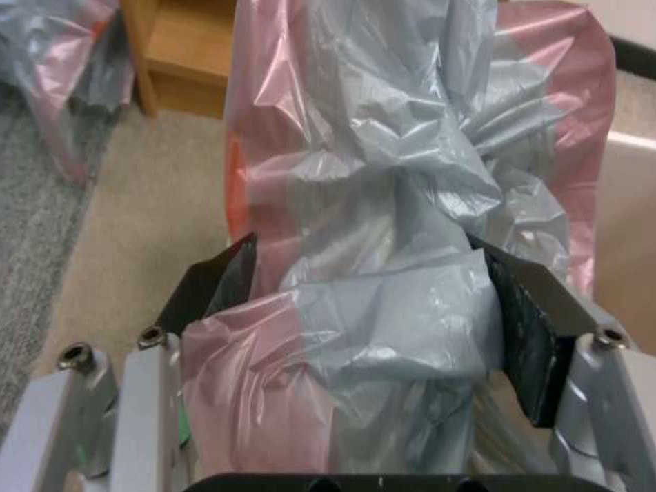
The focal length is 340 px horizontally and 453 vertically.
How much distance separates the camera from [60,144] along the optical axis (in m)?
0.28

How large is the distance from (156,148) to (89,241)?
0.11m

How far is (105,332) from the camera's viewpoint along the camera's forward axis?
323 millimetres

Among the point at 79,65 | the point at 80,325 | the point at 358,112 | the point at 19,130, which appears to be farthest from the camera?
the point at 19,130

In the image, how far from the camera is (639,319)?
0.807ft

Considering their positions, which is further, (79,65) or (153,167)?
(153,167)

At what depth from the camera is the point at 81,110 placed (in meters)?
0.40

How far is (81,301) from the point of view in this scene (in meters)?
0.33

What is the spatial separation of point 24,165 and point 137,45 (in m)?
0.16

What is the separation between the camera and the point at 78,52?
0.27 metres

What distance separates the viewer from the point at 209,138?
17.06 inches

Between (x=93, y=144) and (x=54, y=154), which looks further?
(x=93, y=144)

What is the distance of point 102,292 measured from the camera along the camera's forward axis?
1.101 feet

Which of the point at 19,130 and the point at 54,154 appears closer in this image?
the point at 54,154

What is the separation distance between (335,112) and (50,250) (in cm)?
36.4

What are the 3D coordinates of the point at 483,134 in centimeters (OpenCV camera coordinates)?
(5.8, -3.1, 12.5)

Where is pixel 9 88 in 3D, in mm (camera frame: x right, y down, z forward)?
(-371, -137, 385)

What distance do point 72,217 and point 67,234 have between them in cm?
1.7

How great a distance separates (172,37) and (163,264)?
8.10 inches

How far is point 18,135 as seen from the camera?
37.0cm

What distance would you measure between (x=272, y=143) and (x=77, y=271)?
32.1 centimetres

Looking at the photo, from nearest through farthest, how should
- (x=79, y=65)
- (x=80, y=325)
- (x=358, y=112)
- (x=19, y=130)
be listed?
(x=358, y=112)
(x=79, y=65)
(x=80, y=325)
(x=19, y=130)

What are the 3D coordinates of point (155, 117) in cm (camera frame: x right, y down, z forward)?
(-22.0, -12.3, 42.3)
